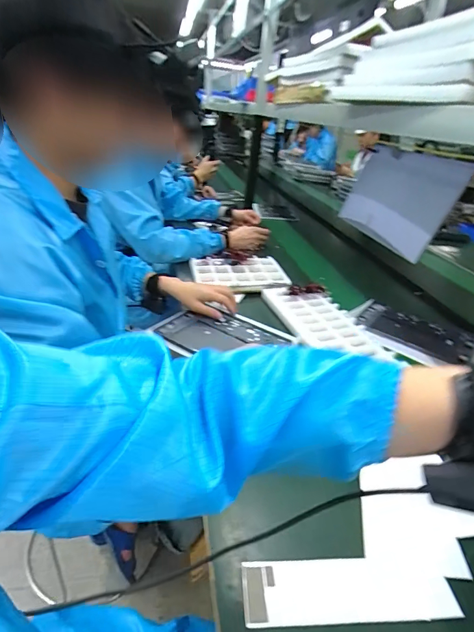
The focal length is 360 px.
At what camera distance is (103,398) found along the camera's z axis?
8.95 inches

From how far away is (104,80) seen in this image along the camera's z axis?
59.9 cm

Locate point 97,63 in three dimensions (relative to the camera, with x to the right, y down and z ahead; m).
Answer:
(-0.207, -0.375, 0.539)

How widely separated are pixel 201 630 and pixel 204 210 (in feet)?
4.335

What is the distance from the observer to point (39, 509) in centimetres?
22.0

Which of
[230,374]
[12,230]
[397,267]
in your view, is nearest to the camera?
[230,374]

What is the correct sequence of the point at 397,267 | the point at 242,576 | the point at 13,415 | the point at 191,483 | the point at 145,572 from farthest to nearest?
1. the point at 397,267
2. the point at 145,572
3. the point at 242,576
4. the point at 191,483
5. the point at 13,415

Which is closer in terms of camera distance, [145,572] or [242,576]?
[242,576]

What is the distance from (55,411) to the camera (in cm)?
20.8

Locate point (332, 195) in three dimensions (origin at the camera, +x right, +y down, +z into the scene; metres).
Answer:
(0.663, -0.840, 2.530)

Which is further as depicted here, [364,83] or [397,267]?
[397,267]

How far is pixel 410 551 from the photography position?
0.410 m

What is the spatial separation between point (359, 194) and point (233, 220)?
0.487 metres

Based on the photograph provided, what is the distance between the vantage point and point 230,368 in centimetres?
26.7

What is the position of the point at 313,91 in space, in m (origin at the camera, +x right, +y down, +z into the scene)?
(0.234, -0.685, 1.104)

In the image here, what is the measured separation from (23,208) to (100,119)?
223 mm

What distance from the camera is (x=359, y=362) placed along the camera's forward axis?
0.262m

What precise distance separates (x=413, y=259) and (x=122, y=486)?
42.77 inches

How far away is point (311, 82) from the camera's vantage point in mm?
1091

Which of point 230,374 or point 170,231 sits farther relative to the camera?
point 170,231

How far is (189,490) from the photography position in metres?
0.239

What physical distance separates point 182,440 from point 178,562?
3.289 feet

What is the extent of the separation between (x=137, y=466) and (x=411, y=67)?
0.832 m
